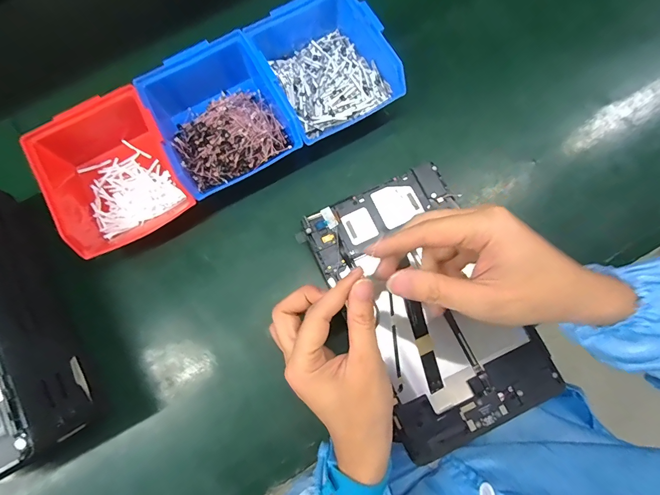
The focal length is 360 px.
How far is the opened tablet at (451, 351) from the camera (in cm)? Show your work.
Edge pixels: (369, 190), (489, 432)
Actual span ≈ 25.6 cm
Apparent span = sqrt((489 - 369)^2 + (432 - 190)^2) = 270 px
Depth = focal length * actual span / apparent span = 360 * 25.6 / 270 = 34.1 cm
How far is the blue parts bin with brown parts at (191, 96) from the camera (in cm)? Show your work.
Edge pixels: (183, 50), (251, 175)
Actual span ≈ 15.1 cm
Apparent span = sqrt((251 - 183)^2 + (175 - 50)^2) = 142 px
Depth = focal length * actual span / apparent span = 360 * 15.1 / 142 = 38.3 cm
